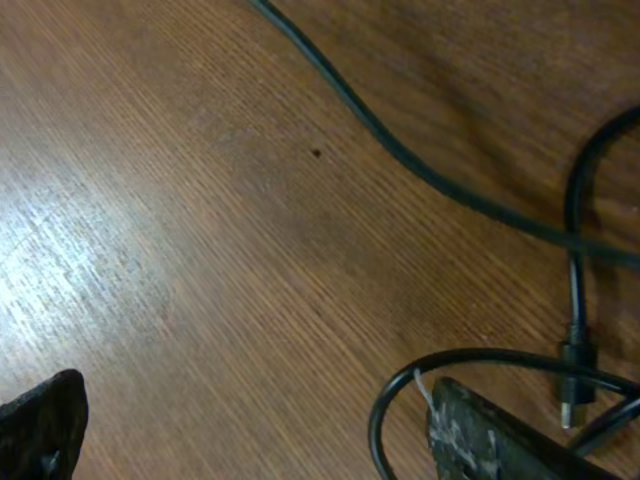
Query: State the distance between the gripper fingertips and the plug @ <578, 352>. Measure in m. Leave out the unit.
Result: 0.093
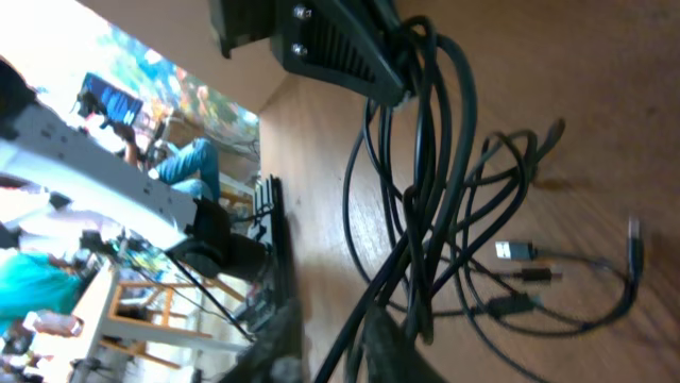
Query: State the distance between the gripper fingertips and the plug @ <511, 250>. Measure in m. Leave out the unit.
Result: 0.241
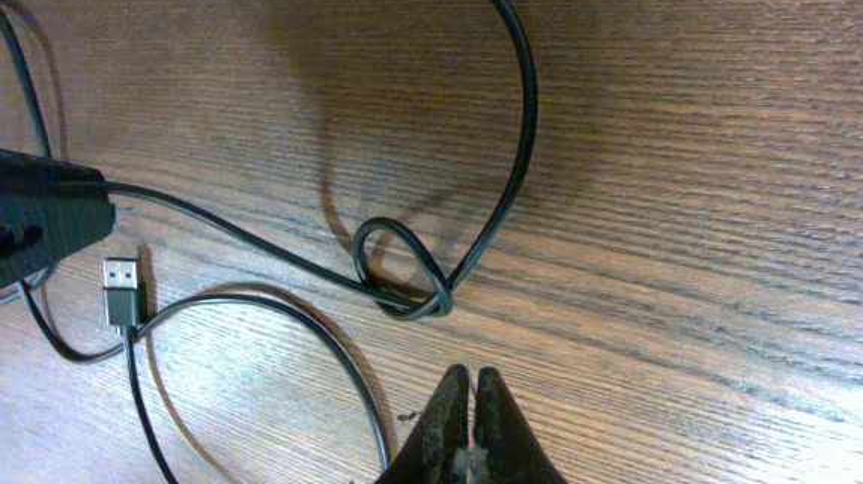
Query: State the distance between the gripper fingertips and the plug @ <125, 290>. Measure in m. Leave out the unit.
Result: 0.187
